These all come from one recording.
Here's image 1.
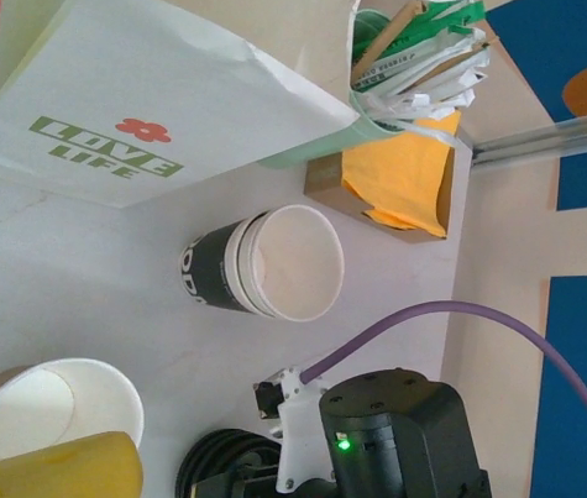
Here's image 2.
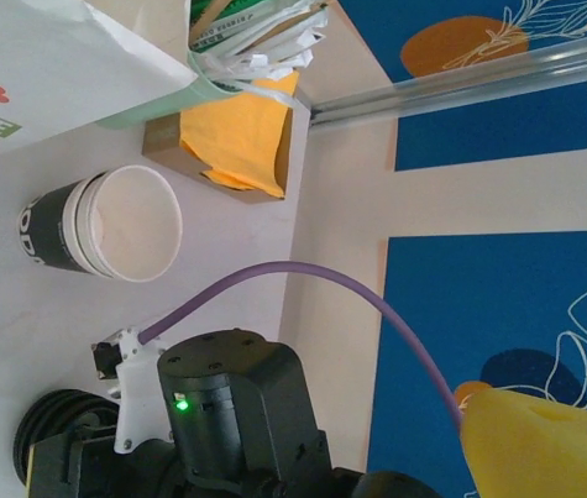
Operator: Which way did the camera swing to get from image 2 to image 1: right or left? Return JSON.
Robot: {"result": "left"}
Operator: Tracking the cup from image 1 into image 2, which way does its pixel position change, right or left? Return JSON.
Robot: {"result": "left"}
